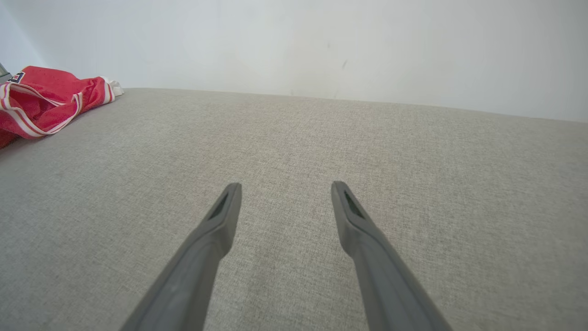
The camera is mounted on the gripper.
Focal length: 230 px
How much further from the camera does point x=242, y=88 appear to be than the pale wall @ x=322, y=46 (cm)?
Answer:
Point x=242, y=88 sits 11.7 cm further back.
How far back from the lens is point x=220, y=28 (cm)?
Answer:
It's roughly 48.7 cm from the lens.
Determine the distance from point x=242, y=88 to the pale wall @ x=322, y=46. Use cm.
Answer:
Estimated: 22.1 cm.
